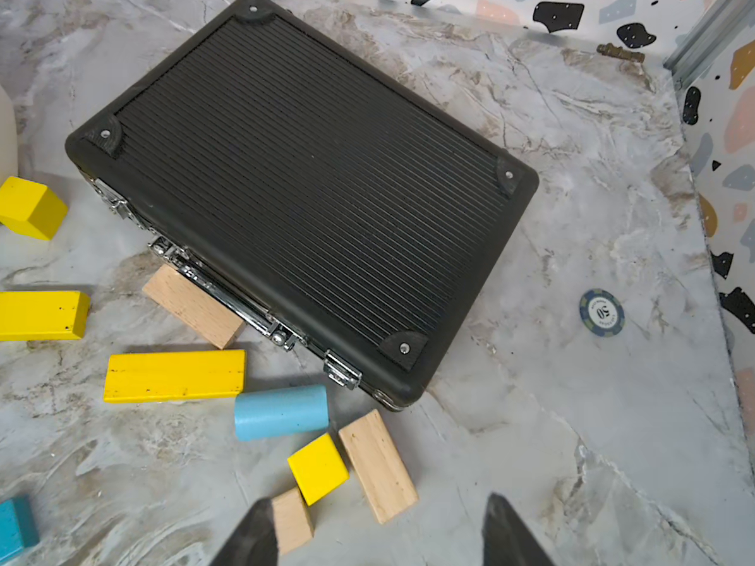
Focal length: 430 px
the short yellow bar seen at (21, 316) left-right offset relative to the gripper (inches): 10 left
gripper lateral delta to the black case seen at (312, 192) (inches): 2 left
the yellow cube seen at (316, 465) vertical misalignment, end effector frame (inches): 5 down
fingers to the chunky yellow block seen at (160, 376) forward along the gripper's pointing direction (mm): 169
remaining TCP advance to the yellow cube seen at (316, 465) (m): 0.13
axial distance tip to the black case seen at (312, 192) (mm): 235
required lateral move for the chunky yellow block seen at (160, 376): left
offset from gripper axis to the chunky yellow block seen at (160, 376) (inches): 6 left, 4 down
